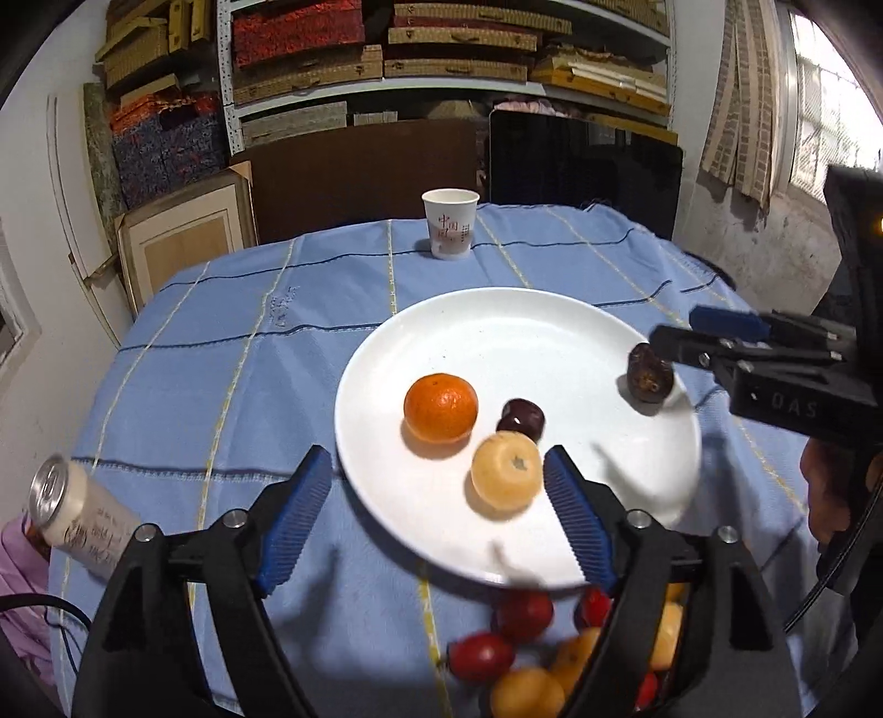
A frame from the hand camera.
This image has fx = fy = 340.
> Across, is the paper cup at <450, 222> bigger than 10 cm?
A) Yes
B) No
B) No
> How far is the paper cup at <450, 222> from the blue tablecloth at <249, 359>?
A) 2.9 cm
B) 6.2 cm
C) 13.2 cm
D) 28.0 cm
D) 28.0 cm
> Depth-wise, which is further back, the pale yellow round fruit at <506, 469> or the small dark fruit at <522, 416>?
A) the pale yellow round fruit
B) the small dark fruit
B) the small dark fruit
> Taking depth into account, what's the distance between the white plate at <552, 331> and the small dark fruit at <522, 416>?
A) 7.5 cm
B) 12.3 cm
B) 12.3 cm
